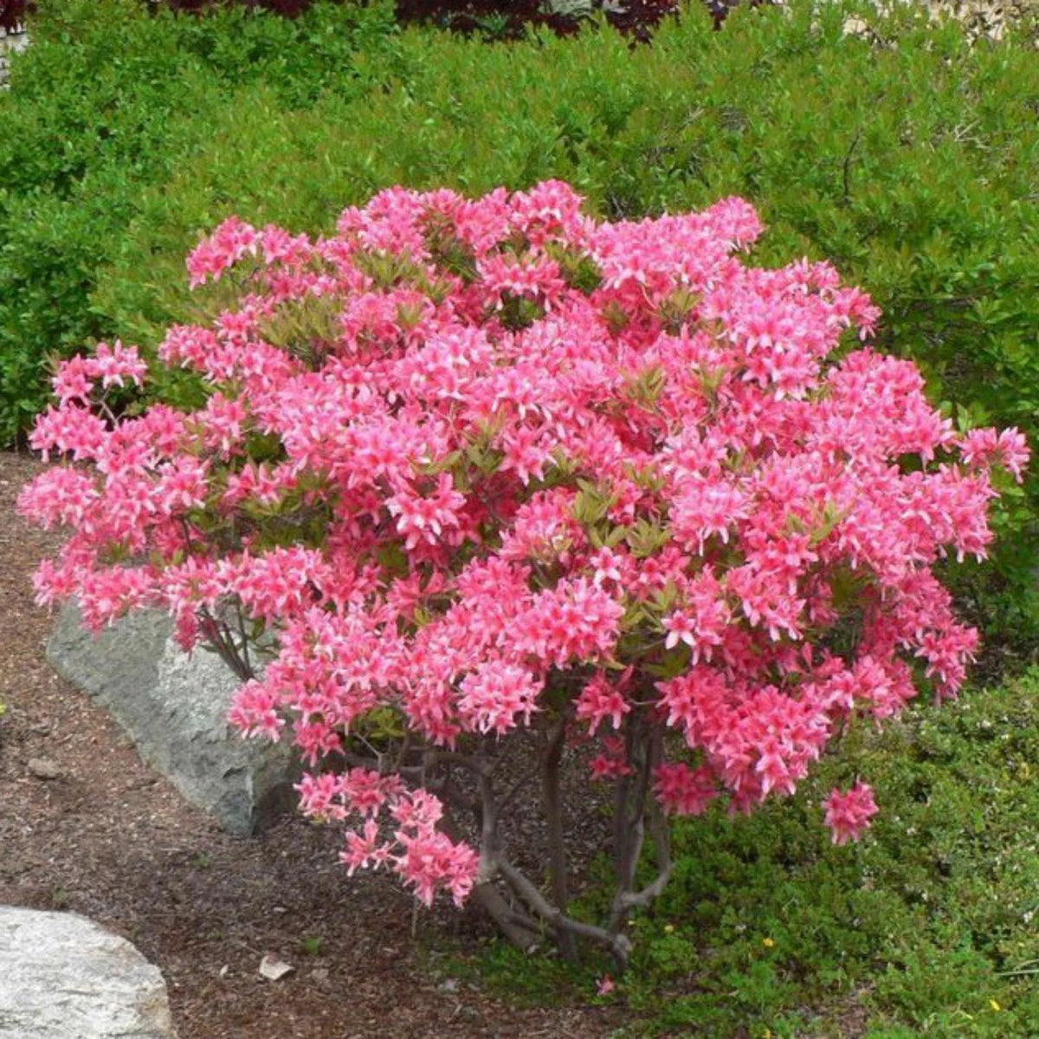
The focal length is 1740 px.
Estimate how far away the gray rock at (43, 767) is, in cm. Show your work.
Edges: (27, 766), (64, 773)
Real span ≈ 10.7 cm
Span in pixels = √((64 − 27)² + (773 − 766)²) = 38 px
Depth = focal length × real span / span in pixels = 1740 × 10.7 / 38 = 489.9 cm
